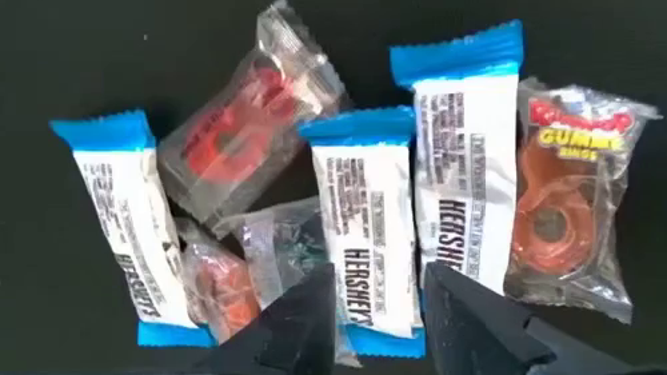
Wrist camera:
depth from camera for the spot at pixel (183, 103)
Answer: About 142 millimetres from the camera.
What is the depth value of the candy seen at (363, 219)?
Answer: It's about 125 millimetres away.
From the camera's point of view, is the spot at pixel (640, 218) or the spot at pixel (490, 75) farther away?
Answer: The farther one is the spot at pixel (640, 218).
The spot at pixel (586, 27) — depth?
Answer: 111 millimetres from the camera.
Out of the spot at pixel (632, 242) and the spot at pixel (326, 284), which one is the farther away?
Answer: The spot at pixel (632, 242) lies farther out.
Estimate depth: the spot at pixel (388, 282).
Answer: It's about 130 millimetres away.
The candy seen at (363, 219) from the spot at pixel (183, 103), distance?
Answer: Close to 70 millimetres.
